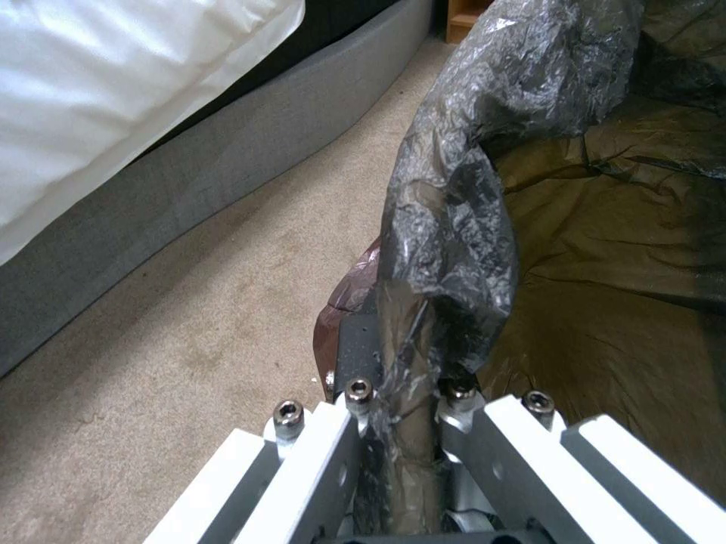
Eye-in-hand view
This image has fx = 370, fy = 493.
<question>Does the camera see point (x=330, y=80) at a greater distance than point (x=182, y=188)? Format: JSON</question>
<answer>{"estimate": true}</answer>
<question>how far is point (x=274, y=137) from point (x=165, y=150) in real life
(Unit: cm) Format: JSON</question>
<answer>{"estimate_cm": 22.1}</answer>
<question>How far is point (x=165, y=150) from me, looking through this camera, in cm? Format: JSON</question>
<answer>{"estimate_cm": 54.7}</answer>
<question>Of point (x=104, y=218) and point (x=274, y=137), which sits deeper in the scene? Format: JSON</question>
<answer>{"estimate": "point (x=274, y=137)"}</answer>
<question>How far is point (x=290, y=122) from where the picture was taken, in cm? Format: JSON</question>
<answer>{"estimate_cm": 73.9}</answer>
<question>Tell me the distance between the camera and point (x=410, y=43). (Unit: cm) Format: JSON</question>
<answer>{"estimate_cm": 106.8}</answer>
